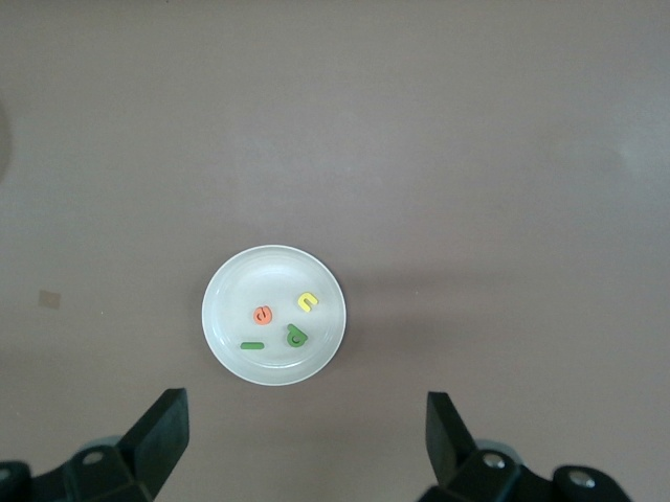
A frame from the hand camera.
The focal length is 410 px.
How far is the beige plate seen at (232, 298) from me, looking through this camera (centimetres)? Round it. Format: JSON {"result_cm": 57}
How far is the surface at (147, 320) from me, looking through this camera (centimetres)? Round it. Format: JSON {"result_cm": 58}
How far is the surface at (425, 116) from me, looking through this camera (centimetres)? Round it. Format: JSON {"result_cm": 56}
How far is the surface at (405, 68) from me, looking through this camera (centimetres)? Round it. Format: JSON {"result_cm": 55}
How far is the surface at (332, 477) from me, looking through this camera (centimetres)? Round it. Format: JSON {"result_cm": 61}
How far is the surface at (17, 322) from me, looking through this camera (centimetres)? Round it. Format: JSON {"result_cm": 58}
